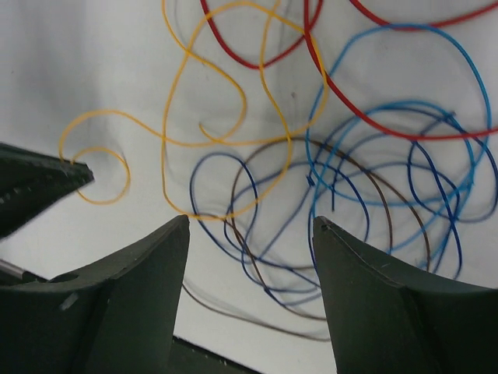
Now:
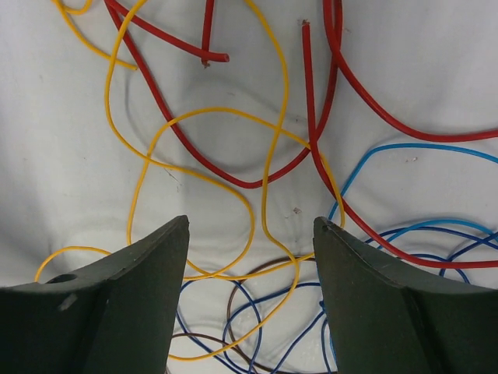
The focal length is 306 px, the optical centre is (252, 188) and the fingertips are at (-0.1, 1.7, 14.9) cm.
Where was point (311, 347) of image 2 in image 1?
[300, 235]
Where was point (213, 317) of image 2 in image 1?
[220, 200]
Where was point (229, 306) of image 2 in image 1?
[233, 189]
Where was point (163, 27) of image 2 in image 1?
out of view
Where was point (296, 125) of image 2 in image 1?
[296, 18]
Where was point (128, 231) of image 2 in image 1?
[165, 113]
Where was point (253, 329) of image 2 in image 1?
[250, 205]
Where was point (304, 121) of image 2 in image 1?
[302, 13]
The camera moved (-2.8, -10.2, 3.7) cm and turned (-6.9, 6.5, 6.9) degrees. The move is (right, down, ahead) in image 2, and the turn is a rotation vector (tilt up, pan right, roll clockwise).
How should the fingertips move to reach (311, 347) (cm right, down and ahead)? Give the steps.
Same point in image 1: (300, 235)
Lens distortion: small
Without the rotation = (300, 235) rotated by (6.9, -6.5, -6.9) degrees = (268, 194)
Parallax in y = 194 - 347 = -153 px
Pixels from centre = 194 - 188 = 6 px
Depth = (focal length * move down - pixels from centre * move ahead) / parallax = (306 * (-10.2) - 6 * 3.7) / (-153) = (-3121.2 - 22.2) / (-153) = -3143.4 / (-153) = 20.5 cm
Right of the camera = (x - centre x) * depth / focal length = (311 - 252) * 20.5 / 306 = 4.0 cm
Down from the camera = (y - centre y) * depth / focal length = (347 - 188) * 20.5 / 306 = 10.7 cm
From the fingertips = (right, down, depth) - fingertips = (4.0, 10.7, 20.5) - (-0.1, 1.7, 14.9) = (4.1, 9.0, 5.6) cm
Between the fingers? no
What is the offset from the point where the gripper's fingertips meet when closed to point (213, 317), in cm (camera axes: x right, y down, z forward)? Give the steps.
Same point in image 1: (220, 200)
Lens distortion: small
Without the rotation = (220, 200) rotated by (6.9, -6.5, -6.9) degrees = (184, 169)
Parallax in y = 169 - 317 = -148 px
Pixels from centre = 169 - 188 = -19 px
Depth = (focal length * move down - pixels from centre * move ahead) / parallax = (306 * (-10.2) - (-19) * 3.7) / (-148) = (-3121.2 - (-70.3)) / (-148) = -3050.9 / (-148) = 20.6 cm
Right of the camera = (x - centre x) * depth / focal length = (213 - 252) * 20.6 / 306 = -2.6 cm
Down from the camera = (y - centre y) * depth / focal length = (317 - 188) * 20.6 / 306 = 8.7 cm
From the fingertips = (right, down, depth) - fingertips = (-2.6, 8.7, 20.6) - (-0.1, 1.7, 14.9) = (-2.5, 7.0, 5.7) cm
Between the fingers? no
